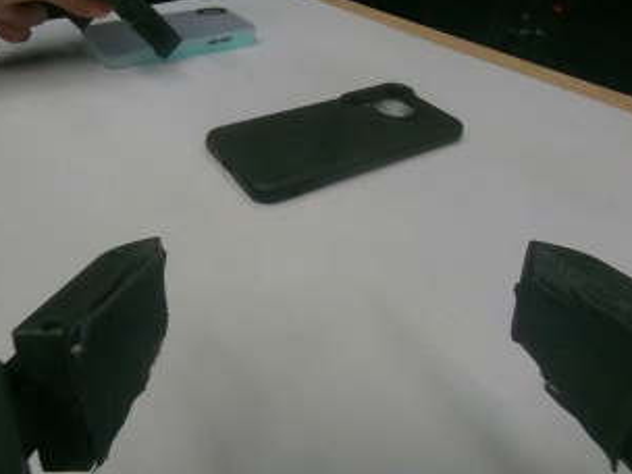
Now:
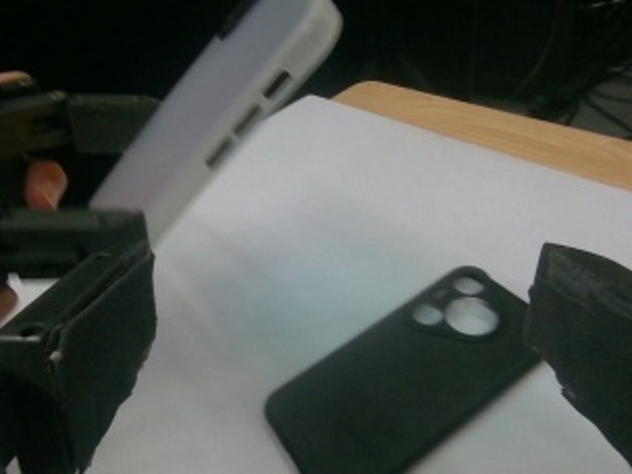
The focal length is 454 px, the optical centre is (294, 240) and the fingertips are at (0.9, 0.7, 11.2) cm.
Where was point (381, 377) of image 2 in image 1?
[314, 129]
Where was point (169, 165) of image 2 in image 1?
out of view
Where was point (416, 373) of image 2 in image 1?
[343, 129]
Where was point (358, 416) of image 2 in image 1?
[290, 146]
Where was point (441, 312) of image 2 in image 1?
[370, 103]
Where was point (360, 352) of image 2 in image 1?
[298, 115]
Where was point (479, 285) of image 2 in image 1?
[403, 94]
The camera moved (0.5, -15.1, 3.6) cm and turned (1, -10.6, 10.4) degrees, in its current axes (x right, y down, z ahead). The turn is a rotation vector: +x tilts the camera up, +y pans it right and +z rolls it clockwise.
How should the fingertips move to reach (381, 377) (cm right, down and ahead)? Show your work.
Same point in image 1: (314, 129)
Lens distortion: small
With the camera's turn undone = (314, 129) rotated by (-1, 10.6, -10.4) degrees = (379, 126)
Disparity in y = 126 − 377 = -251 px
Pixels from centre = 126 − 240 = -114 px
Depth = (focal length × move down − pixels from centre × move ahead) ÷ disparity = (454 × (-15.1) − (-114) × 3.6) ÷ (-251) = (-6855.4 − (-410.4)) ÷ (-251) = -6445 ÷ (-251) = 25.7 cm
Right of the camera = (x − centre x) × depth ÷ focal length = (381 − 294) × 25.7 ÷ 454 = 4.9 cm
Down from the camera = (y − centre y) × depth ÷ focal length = (377 − 240) × 25.7 ÷ 454 = 7.8 cm
Offset = (right, down, depth) − fingertips = (4.9, 7.8, 25.7) − (0.9, 0.7, 11.2) = (4.0, 7.1, 14.5) cm
Is that point where the fingertips would close? no
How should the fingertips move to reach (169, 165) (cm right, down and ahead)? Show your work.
Same point in image 1: out of view, so can't triangulate
Depth by eye ≈ 14.7 cm
Right of the camera = (x − centre x) × depth ÷ focal length = (169 − 294) × 14.7 ÷ 454 = -4.0 cm
Down from the camera = (y − centre y) × depth ÷ focal length = (165 − 240) × 14.7 ÷ 454 = -2.4 cm
Offset = (right, down, depth) − fingertips = (-4.0, -2.4, 14.7) − (0.9, 0.7, 11.2) = (-4.9, -3.1, 3.5) cm
Is that point where the fingertips would close? no
